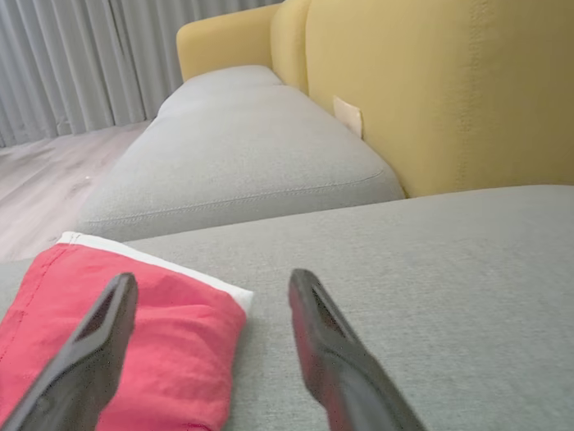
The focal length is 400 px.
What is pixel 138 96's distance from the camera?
11.785ft

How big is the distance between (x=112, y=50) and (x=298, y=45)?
8.171ft

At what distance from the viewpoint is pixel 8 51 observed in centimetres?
325.2

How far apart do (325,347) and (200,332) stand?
0.145m

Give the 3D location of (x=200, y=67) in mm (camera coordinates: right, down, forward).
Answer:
(-591, -1005, 2779)

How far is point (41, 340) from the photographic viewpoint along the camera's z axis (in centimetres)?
19.7

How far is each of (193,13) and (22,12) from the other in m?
1.457

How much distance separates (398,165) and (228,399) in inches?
23.97

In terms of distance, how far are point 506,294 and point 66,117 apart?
4.032m

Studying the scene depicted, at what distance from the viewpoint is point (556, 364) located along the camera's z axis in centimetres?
23.3

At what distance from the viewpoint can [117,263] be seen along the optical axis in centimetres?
24.2

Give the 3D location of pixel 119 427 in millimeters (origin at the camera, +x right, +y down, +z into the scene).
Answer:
(-74, 95, 163)

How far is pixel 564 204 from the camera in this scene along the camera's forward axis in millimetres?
429

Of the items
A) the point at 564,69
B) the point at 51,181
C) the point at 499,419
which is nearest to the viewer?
the point at 499,419

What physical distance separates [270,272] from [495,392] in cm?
16.7

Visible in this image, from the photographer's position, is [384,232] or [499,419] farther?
[384,232]

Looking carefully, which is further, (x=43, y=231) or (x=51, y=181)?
(x=51, y=181)

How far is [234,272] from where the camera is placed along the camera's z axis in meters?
0.332

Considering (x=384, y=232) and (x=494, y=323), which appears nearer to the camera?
(x=494, y=323)

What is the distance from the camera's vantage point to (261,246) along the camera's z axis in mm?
379

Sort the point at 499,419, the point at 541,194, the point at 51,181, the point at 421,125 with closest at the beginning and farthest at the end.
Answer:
1. the point at 499,419
2. the point at 541,194
3. the point at 421,125
4. the point at 51,181

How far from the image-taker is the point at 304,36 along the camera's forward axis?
1.584 metres

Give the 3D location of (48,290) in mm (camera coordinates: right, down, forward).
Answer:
(-147, 46, 226)
